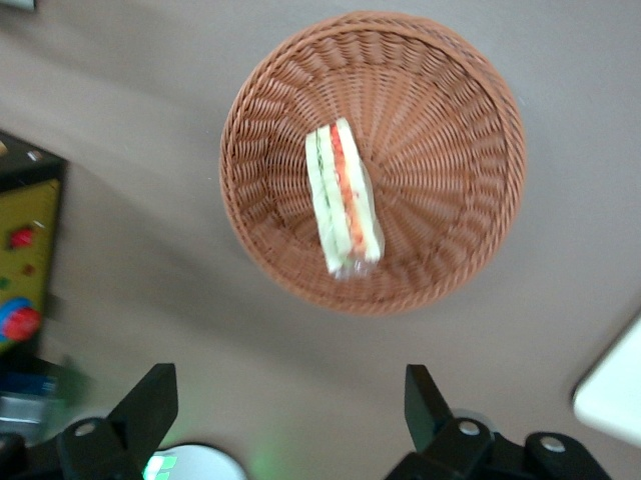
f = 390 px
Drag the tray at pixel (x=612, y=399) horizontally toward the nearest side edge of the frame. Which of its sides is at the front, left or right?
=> right
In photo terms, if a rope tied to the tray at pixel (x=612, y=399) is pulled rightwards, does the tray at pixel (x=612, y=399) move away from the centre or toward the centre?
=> away from the centre
